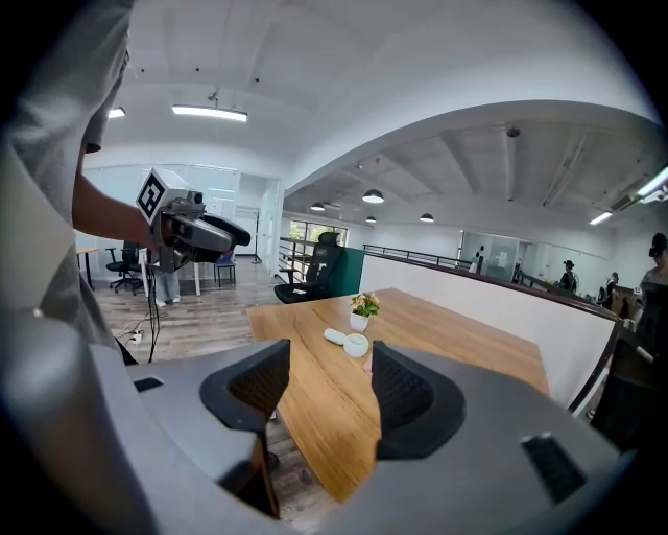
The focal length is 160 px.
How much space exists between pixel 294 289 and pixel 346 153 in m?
1.76

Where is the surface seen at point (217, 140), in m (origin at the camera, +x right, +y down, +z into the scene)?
(-2.369, -2.522, 2.257)

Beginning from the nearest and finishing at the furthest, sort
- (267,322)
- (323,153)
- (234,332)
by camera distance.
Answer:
(267,322) < (234,332) < (323,153)

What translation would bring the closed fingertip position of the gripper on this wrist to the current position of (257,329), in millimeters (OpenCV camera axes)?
(-250, 165, 368)

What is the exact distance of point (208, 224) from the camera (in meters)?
0.18

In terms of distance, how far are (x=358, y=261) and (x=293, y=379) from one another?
1303mm

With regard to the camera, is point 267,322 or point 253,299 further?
point 253,299

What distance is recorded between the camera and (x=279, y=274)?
12.062ft

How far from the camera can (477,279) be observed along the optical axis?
705 mm

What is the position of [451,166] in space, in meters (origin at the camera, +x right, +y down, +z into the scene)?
(3.187, -2.664, 3.287)

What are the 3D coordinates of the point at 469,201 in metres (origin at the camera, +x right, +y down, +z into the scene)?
(4.764, -2.241, 4.333)

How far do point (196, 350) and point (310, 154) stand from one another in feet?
10.74

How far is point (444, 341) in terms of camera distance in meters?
0.51

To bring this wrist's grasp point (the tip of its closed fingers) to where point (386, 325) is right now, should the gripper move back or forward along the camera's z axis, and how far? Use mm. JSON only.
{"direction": "forward", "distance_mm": 509}

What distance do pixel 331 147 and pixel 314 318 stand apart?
230.9cm

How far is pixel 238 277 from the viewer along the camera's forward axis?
3207mm

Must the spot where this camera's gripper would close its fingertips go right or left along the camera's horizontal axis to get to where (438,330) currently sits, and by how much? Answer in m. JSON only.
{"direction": "right", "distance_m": 0.467}

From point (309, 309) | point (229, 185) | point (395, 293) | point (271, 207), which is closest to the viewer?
point (309, 309)

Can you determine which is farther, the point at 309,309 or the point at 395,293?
the point at 395,293

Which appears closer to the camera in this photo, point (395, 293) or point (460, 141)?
point (395, 293)

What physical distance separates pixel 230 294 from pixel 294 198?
4.10 m

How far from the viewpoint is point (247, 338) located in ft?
4.65

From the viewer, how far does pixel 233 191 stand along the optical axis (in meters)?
2.81

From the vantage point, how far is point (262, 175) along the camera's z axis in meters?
3.01

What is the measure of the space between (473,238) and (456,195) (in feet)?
5.69

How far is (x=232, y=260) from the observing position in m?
2.98

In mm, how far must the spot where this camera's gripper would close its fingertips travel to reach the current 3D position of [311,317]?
538
